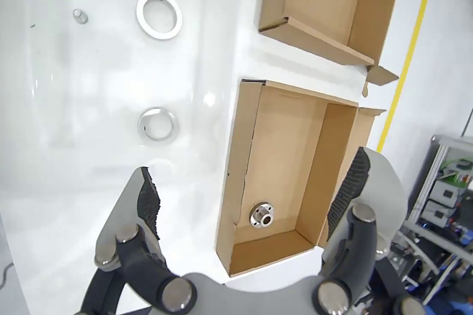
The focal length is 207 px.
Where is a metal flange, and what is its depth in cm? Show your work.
Location: (260, 215)
Edge pixels: (261, 201), (261, 227)
Span in pixels = 227 - 201 = 26 px
True span ≈ 5.0 cm
Depth = focal length · true span / span in pixels = 207 · 5.0 / 26 = 39.8 cm
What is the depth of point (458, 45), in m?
2.03
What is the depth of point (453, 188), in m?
2.31
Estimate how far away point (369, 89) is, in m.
1.53
